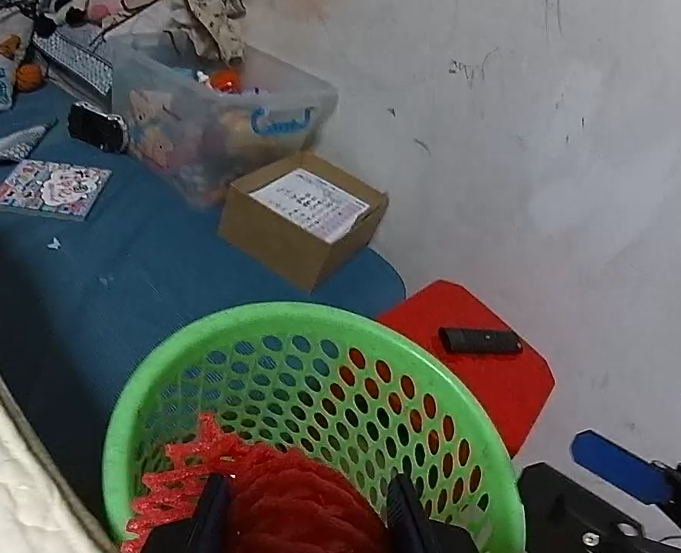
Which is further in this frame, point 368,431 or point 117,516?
point 368,431

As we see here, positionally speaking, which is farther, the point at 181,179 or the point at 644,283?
the point at 181,179

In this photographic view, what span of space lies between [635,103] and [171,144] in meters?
0.810

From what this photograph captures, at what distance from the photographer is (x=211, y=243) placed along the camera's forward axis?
2.615 ft

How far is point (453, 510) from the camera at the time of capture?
1.067 ft

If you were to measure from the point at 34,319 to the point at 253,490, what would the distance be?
1.950ft

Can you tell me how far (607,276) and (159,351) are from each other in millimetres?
729

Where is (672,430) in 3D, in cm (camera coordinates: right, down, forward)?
(63.2, 25.0, 69.2)

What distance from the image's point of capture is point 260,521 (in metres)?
0.107

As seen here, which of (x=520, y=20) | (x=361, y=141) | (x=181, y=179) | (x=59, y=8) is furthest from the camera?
(x=59, y=8)

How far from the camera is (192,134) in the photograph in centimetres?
79.9

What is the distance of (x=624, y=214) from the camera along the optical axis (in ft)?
2.225

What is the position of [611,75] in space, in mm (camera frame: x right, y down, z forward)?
(432, -344, 622)

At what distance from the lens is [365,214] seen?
2.811ft

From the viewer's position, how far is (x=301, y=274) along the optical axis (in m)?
0.781

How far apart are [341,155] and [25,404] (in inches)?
29.64

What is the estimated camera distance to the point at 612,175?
0.674 m

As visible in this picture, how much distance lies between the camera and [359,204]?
3.056 ft

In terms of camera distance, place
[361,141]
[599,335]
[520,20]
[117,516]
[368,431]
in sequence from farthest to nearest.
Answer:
[361,141]
[599,335]
[520,20]
[368,431]
[117,516]

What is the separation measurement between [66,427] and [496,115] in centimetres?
80.4

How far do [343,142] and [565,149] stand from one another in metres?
0.445

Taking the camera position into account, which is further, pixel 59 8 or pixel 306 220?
pixel 59 8

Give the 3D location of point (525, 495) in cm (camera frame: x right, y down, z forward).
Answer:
(7.1, 7.9, 15.4)
